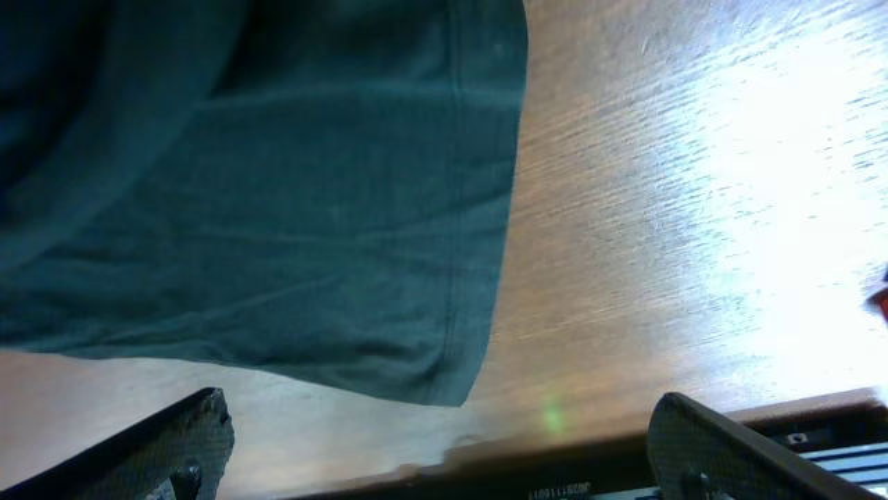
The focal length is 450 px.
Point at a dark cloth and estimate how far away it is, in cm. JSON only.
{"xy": [257, 220], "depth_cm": 21.0}
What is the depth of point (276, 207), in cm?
20.5
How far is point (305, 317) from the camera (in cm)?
24.7
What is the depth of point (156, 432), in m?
0.071
